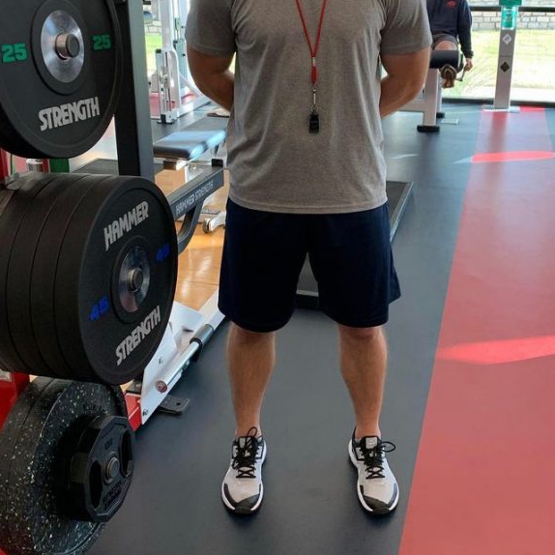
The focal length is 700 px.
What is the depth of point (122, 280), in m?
1.246
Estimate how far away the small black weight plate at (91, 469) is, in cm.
136.7
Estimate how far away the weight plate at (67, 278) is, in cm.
114.5
